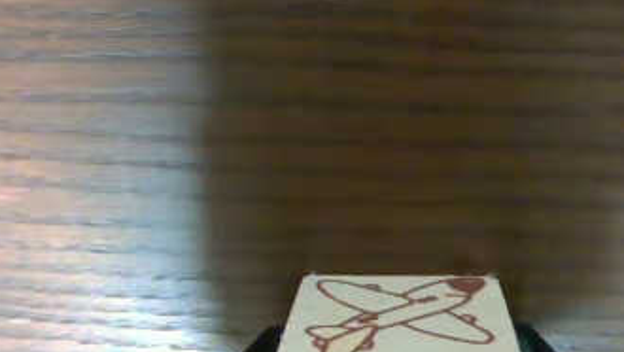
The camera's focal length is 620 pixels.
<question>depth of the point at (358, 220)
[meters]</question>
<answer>~0.093 m</answer>
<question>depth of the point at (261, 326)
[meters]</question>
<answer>~0.101 m</answer>
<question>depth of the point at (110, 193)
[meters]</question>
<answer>~0.097 m</answer>
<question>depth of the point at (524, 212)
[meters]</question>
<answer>~0.089 m</answer>
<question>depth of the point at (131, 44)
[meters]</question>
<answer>~0.090 m</answer>
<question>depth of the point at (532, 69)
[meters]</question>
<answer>~0.082 m</answer>
